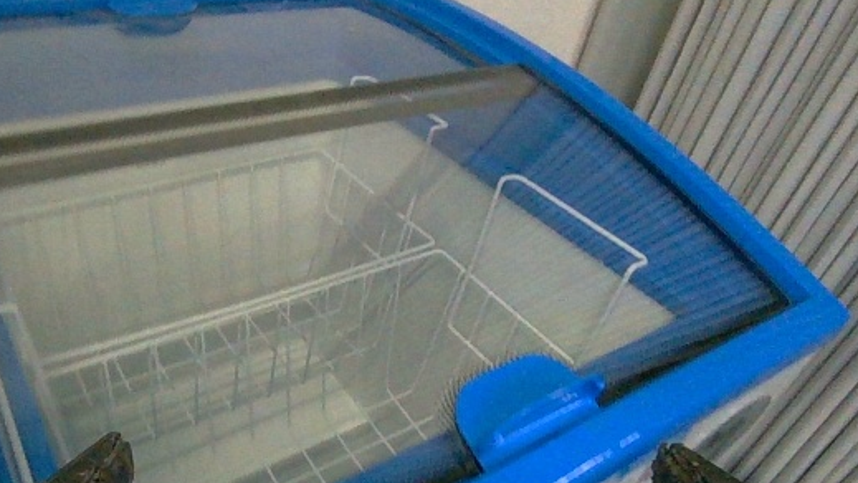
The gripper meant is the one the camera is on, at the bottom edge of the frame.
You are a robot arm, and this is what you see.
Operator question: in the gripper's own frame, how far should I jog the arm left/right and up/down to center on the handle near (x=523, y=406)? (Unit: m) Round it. 0.08m right / 0.12m down
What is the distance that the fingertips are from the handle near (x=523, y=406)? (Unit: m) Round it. 0.23m
